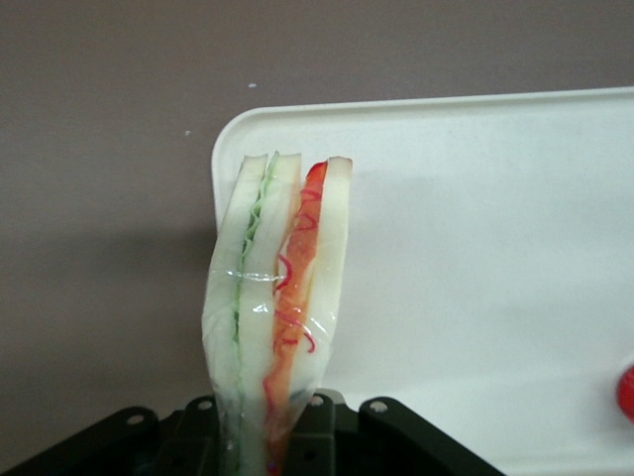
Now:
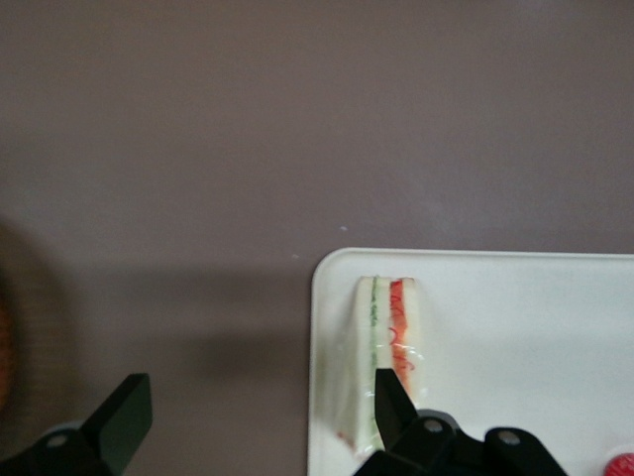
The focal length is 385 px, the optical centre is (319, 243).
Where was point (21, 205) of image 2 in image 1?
out of view
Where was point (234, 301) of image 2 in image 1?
[109, 202]
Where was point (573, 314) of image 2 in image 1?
[580, 182]
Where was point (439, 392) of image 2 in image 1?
[400, 302]
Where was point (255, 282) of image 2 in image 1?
[134, 172]
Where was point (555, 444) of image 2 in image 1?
[555, 356]
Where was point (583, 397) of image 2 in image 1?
[594, 292]
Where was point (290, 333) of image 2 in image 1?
[192, 240]
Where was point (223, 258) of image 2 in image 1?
[85, 142]
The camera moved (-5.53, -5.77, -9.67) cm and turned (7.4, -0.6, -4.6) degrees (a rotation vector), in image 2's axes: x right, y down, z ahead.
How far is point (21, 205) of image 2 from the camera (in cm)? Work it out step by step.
Match in image 1: out of view, so can't triangulate
Depth ≈ 35.5 cm
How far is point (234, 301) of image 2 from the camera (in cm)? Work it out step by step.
Match in image 1: (109, 202)
Lens distortion: small
Corrected for the turn = (109, 202) rotated by (-7.4, 0.6, 4.6) degrees = (118, 236)
Disparity in x = 118 − 234 = -116 px
Pixels from centre = 118 − 319 = -201 px
Depth = (focal length × move right − pixels from centre × move ahead) ÷ disparity = (385 × (-5.53) − (-201) × (-9.67)) ÷ (-116) = (-2129.05 − 1943.67) ÷ (-116) = -4072.72 ÷ (-116) = 35.1 cm
